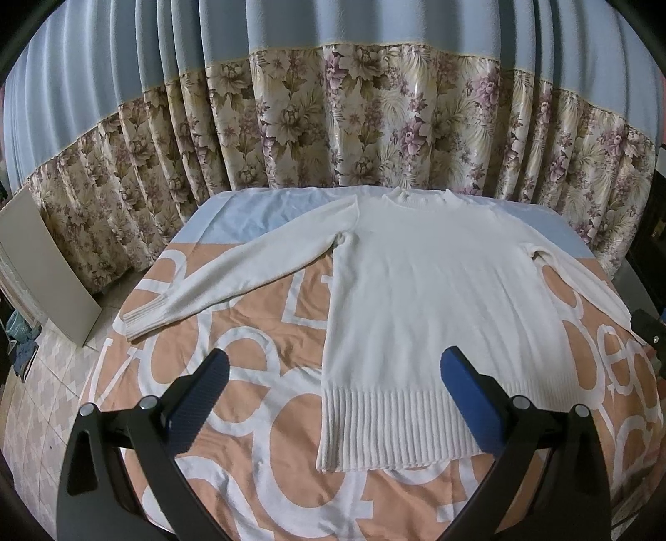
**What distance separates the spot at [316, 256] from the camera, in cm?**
42.7 centimetres

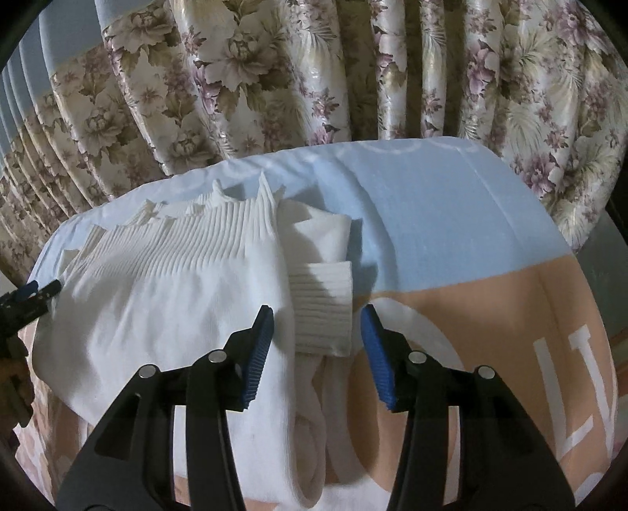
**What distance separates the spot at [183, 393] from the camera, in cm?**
6.3 centimetres

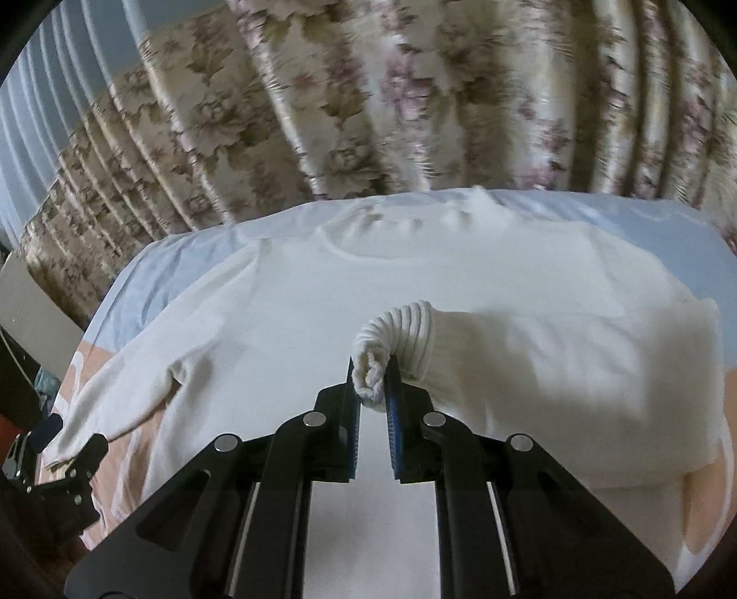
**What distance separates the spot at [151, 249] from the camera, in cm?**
40.9 centimetres

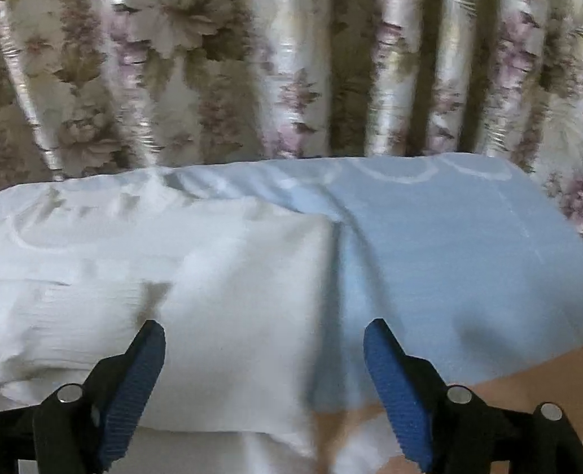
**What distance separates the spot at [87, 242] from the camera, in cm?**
25.2 centimetres

